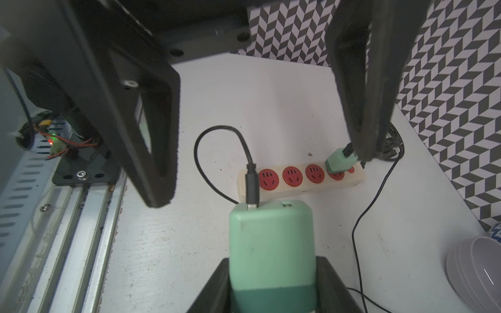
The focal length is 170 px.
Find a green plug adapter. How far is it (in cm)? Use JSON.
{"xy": [272, 242], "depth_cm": 7.5}
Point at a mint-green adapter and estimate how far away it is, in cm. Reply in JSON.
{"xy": [338, 164], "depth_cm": 31.0}
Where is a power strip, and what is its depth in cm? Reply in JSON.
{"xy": [294, 179], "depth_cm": 30.3}
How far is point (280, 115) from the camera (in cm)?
41.7
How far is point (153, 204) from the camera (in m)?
0.078
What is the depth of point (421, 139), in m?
0.510
